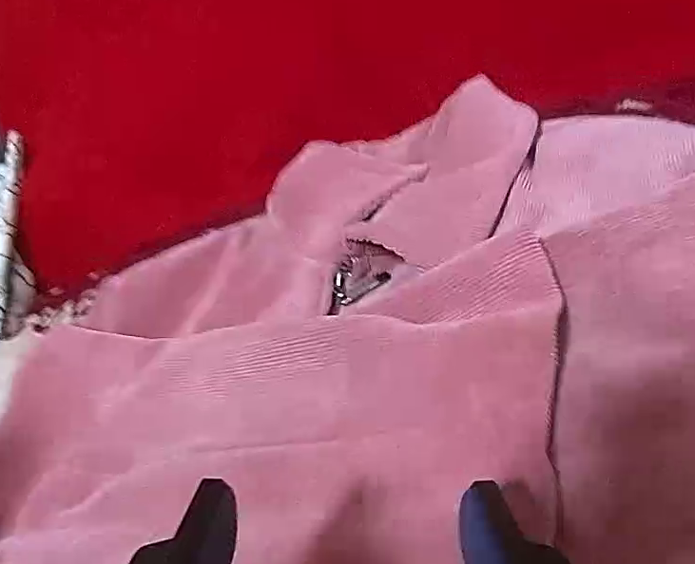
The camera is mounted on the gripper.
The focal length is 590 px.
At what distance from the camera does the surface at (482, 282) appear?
7.1 in
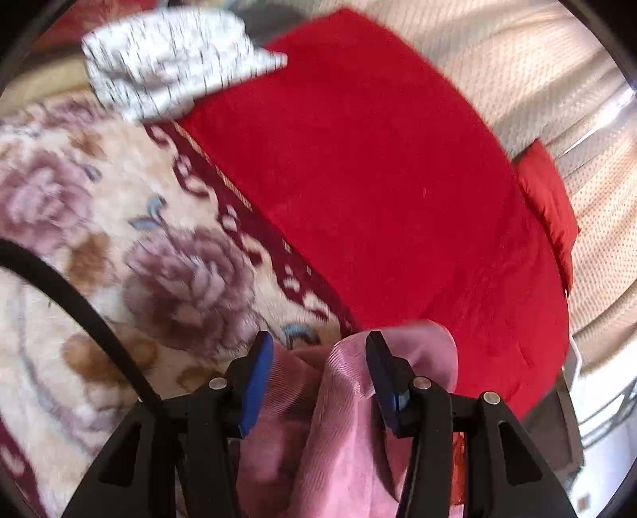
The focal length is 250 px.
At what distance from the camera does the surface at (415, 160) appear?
14.4 in
